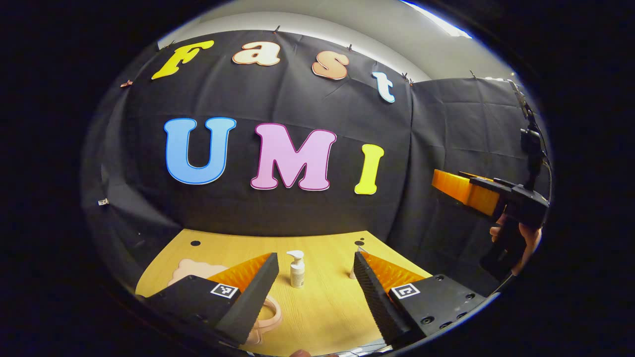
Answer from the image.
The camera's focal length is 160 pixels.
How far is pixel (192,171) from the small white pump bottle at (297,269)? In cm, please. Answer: Approx. 59.1 centimetres.
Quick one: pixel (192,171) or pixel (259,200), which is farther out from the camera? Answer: Pixel (259,200).
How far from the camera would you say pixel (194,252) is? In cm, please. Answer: Approx. 48.8 centimetres.
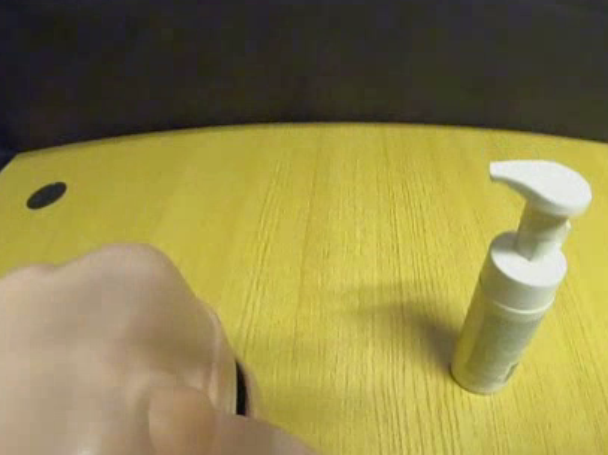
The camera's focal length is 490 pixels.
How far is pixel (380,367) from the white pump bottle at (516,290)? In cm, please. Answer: Approx. 13.8 centimetres.
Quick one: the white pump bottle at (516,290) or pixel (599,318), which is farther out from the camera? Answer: Pixel (599,318).
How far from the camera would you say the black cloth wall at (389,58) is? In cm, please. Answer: Approx. 52.6 centimetres.
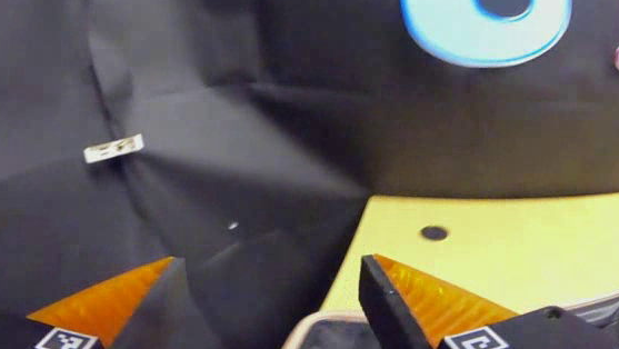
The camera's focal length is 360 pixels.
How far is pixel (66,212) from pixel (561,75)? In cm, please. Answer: Approx. 80.2 centimetres.
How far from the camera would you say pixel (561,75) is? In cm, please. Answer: Approx. 47.1 centimetres.
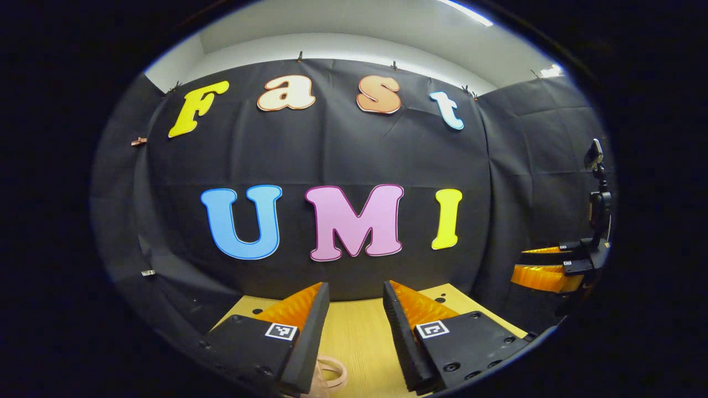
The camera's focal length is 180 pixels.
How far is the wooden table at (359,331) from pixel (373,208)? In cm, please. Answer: Approx. 57.6 centimetres.
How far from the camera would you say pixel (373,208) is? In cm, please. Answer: Approx. 66.2 centimetres.
